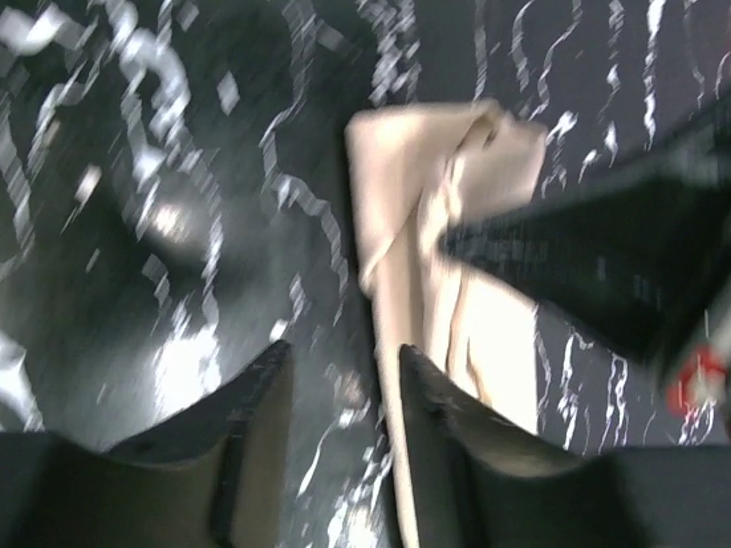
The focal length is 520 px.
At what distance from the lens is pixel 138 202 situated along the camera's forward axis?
182 mm

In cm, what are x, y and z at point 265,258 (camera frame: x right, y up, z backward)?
(-4.0, 0.6, -21.0)

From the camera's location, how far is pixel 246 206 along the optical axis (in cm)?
20.2

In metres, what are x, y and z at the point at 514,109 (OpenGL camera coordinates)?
(0.075, 0.083, -0.265)

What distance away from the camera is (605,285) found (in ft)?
0.54

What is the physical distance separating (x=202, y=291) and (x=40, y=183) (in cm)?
6.5

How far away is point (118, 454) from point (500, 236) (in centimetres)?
14.3

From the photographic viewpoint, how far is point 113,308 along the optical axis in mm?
183

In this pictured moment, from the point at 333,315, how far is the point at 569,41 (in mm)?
193

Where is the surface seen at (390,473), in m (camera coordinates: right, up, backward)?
(0.013, -0.102, -0.263)

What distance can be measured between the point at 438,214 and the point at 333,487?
0.14 m

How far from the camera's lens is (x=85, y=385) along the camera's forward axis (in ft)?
0.60

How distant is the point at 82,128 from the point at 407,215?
12.4 centimetres

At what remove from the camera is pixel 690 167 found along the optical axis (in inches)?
5.34

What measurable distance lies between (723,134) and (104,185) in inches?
7.25

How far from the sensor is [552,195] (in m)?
0.17

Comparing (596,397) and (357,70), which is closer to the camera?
(357,70)

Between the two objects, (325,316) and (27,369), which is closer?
(27,369)

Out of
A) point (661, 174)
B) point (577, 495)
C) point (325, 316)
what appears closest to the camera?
point (577, 495)

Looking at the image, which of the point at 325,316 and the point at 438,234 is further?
the point at 325,316

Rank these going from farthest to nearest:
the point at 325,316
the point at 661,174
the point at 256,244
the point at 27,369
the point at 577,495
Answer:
the point at 325,316
the point at 256,244
the point at 27,369
the point at 661,174
the point at 577,495

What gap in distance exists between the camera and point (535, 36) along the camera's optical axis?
0.27 metres

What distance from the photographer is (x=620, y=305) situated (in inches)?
6.34
